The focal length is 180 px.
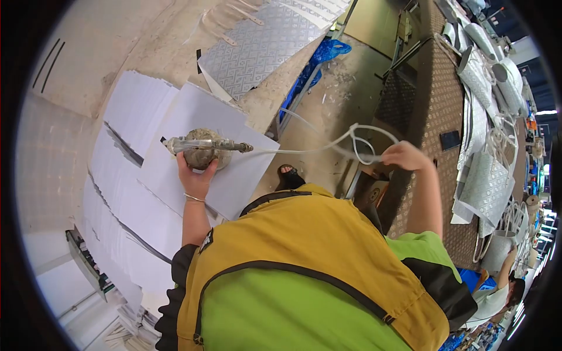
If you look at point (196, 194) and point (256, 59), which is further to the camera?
point (256, 59)

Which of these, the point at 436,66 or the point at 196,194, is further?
the point at 436,66

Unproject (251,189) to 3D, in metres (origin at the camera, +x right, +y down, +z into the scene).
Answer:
(-0.110, 0.051, 0.507)

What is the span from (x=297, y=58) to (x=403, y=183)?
2.002ft

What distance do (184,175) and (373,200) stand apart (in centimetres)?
100.0

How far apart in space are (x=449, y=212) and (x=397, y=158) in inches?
21.86

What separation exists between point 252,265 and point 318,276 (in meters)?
0.08

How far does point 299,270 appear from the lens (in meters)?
0.18

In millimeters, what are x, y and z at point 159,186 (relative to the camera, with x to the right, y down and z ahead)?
(-432, 46, 481)

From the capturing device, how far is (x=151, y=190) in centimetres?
48.1

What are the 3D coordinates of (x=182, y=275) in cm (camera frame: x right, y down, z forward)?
(-17.2, 16.7, 21.7)

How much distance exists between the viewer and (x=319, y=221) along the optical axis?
0.22m

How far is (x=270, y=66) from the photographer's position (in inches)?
20.44

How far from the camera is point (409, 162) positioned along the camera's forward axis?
360mm

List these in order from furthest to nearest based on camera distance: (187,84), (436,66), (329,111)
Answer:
1. (329,111)
2. (436,66)
3. (187,84)

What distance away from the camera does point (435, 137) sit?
559mm

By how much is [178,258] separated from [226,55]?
61.6 cm

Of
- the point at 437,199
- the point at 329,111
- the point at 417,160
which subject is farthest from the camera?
the point at 329,111

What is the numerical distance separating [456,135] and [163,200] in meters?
1.23

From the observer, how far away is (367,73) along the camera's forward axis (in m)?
1.27

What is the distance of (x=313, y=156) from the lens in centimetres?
126.6

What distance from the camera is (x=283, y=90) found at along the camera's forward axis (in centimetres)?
53.0

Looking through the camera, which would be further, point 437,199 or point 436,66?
point 436,66
